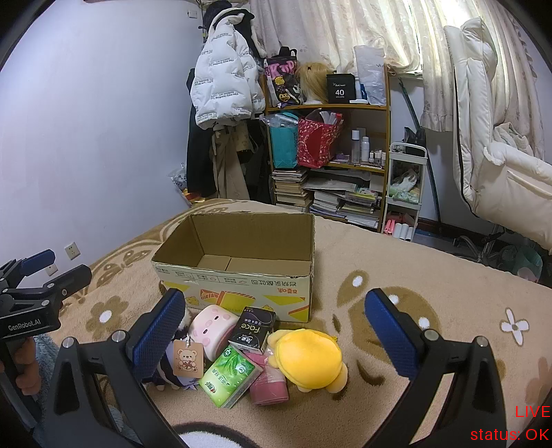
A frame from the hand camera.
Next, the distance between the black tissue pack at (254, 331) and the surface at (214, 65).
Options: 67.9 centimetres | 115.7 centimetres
115.7 centimetres
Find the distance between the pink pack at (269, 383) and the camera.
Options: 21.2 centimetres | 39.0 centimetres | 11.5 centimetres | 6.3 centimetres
21.2 centimetres
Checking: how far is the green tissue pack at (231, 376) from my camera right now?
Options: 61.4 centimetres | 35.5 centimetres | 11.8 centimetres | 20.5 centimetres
20.5 centimetres
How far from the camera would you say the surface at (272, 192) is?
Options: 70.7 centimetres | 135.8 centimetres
135.8 centimetres
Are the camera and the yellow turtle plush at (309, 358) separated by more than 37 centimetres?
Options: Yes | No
No
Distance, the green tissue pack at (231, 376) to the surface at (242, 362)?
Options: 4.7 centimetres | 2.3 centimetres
2.3 centimetres
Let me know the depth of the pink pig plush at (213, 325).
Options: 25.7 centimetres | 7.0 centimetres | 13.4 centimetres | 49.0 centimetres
25.7 centimetres
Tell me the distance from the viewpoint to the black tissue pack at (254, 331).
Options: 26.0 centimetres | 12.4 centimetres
26.0 centimetres
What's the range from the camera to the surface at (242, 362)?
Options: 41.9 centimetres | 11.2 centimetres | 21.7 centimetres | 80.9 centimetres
21.7 centimetres
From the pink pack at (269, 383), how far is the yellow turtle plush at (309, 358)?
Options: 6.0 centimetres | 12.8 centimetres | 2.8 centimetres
6.0 centimetres
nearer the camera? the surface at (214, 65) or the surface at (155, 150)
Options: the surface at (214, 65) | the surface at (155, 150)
the surface at (214, 65)
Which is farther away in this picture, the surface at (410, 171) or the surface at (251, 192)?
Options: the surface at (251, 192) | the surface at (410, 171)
the surface at (251, 192)
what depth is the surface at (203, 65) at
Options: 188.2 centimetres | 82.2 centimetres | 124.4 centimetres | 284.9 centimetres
82.2 centimetres
